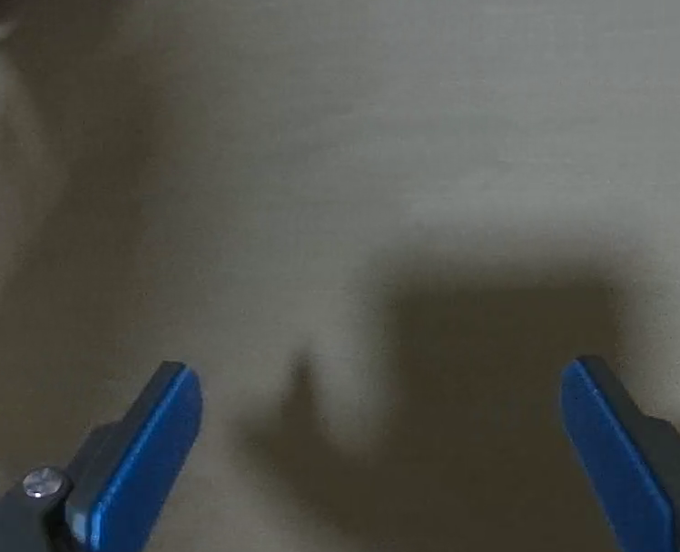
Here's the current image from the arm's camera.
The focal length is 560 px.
camera-to-point at (48, 538) distance	2.7in.
larger camera distance the point at (607, 386) or the point at (584, 340)	The point at (584, 340).
camera depth of the point at (649, 385)	6.7in.
